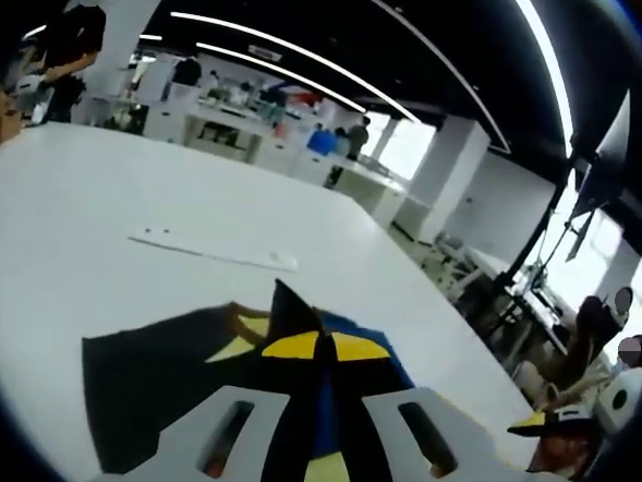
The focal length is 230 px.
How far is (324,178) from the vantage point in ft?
8.036

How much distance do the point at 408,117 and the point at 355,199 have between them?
3676mm

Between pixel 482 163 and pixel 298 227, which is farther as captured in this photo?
pixel 482 163

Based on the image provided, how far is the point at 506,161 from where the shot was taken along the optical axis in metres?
3.441

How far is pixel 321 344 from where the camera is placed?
0.330 ft

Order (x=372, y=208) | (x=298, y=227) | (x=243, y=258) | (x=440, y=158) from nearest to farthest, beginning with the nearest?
(x=243, y=258) → (x=298, y=227) → (x=372, y=208) → (x=440, y=158)

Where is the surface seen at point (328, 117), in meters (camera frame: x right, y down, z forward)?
(0.209, -3.496, 5.906)

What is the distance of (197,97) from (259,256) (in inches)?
85.88

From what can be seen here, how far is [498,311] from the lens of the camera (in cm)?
155.4

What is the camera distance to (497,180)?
11.788 ft

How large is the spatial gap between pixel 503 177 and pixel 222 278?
5149mm

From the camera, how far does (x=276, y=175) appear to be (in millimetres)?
872

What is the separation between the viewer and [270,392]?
2.51 inches

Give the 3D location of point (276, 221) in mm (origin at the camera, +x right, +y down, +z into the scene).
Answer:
(-104, -44, 535)

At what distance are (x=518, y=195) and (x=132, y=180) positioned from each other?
5124mm

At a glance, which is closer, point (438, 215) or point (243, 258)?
point (243, 258)

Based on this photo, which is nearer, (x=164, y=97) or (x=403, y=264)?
(x=403, y=264)

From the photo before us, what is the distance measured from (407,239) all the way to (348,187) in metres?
1.483

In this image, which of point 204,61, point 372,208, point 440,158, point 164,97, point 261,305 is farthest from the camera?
point 204,61

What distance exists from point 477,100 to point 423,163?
1.868 meters

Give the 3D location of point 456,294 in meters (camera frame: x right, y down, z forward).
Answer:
(1.405, 0.570, 2.078)

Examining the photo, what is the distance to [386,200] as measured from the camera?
2921mm

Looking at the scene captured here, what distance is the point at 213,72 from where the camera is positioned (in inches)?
180.76
